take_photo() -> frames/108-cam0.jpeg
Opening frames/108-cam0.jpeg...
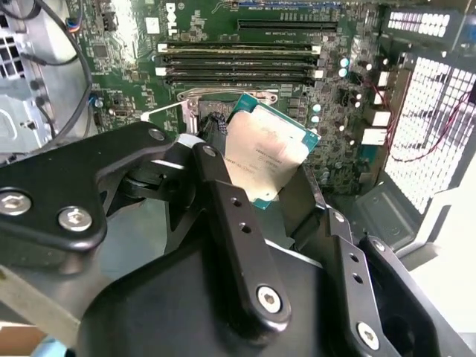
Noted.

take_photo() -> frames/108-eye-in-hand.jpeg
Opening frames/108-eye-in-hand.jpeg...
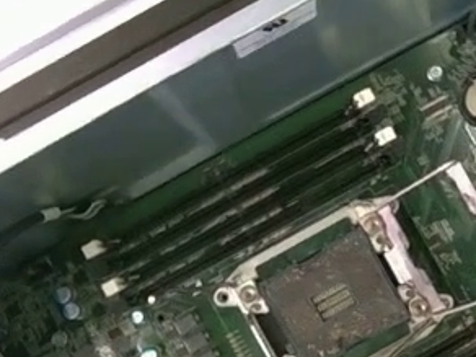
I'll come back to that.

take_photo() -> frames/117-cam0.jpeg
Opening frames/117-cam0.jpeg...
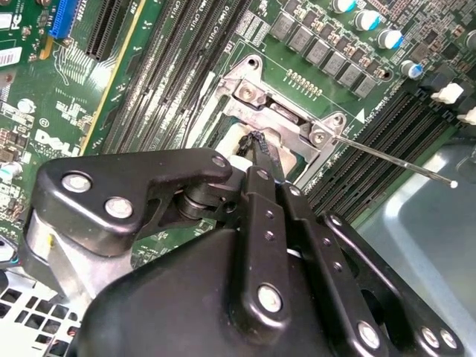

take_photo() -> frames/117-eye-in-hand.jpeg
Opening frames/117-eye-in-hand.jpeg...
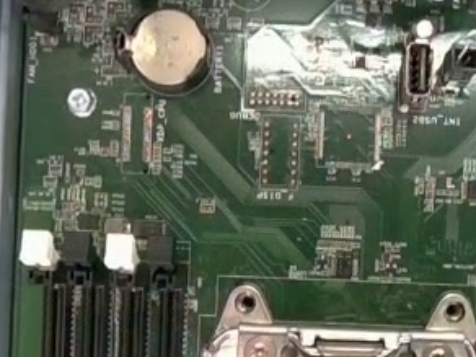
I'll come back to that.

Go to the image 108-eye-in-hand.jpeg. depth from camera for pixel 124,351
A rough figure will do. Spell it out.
three hundred twenty-four millimetres
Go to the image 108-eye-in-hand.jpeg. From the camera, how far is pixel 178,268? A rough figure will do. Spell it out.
three hundred twenty-five millimetres
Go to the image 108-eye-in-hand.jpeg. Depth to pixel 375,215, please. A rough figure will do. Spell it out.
three hundred nine millimetres
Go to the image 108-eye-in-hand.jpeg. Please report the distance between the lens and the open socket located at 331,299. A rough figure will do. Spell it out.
three hundred eleven millimetres
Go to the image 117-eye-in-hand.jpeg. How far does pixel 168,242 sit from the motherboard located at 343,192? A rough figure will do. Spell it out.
forty-eight millimetres
